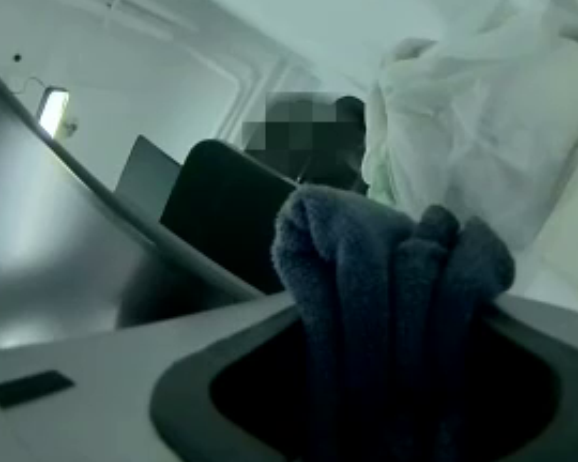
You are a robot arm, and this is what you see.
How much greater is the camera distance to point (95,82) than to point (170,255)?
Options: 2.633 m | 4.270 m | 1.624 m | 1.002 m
2.633 m
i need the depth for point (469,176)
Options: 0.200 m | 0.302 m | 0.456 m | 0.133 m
0.200 m
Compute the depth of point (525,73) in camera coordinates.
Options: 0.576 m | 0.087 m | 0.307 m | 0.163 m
0.163 m
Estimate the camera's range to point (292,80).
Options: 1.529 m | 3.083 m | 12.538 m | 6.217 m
3.083 m
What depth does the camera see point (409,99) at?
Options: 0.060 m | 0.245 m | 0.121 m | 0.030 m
0.245 m
